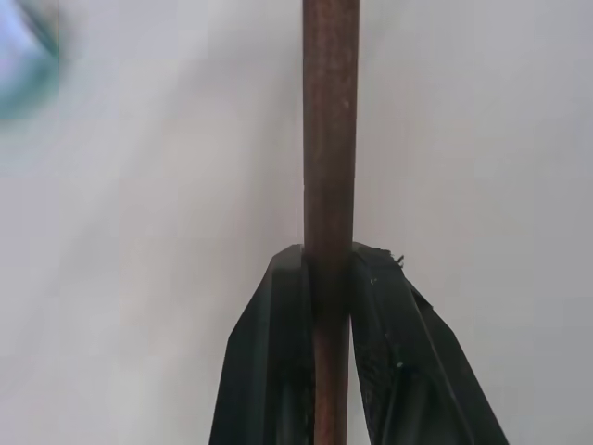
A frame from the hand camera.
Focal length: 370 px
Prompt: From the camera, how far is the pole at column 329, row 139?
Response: The depth is 3 inches.

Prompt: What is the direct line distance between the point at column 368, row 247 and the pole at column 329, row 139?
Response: It comes to 1 inch.

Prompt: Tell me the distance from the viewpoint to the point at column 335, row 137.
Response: The camera is 3 inches from the point at column 335, row 137.

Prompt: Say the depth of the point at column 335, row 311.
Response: About 3 inches from the camera.

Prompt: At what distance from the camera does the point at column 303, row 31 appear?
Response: 3 inches, roughly.

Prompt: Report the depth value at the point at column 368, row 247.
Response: Around 3 inches.

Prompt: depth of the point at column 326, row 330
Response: I'd estimate 3 inches.

